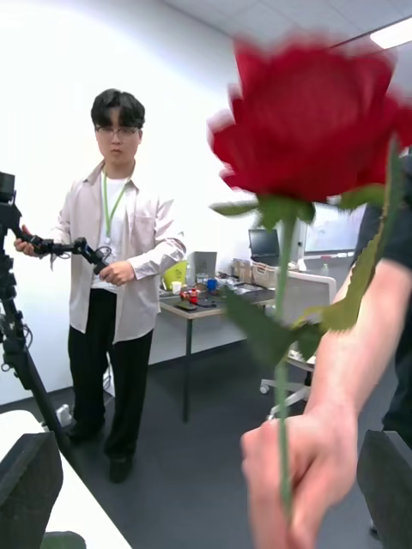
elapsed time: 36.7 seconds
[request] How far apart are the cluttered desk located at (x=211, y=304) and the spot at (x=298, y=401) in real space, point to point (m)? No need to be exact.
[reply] 1.0
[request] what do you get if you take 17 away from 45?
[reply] 45 minus 17 is 28.
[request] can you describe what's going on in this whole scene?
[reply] a hand is holding a red rose up close to the camera in an office-like room. behind it, a person in a pale shirt and black pants stands by a white wall, holding part of a black jointed arm. there's also a cluttered desk in the background.
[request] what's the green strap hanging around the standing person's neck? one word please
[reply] lanyard
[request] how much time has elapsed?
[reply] 36.7 seconds have elapsed.
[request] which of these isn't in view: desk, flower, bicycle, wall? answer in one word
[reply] bicycle
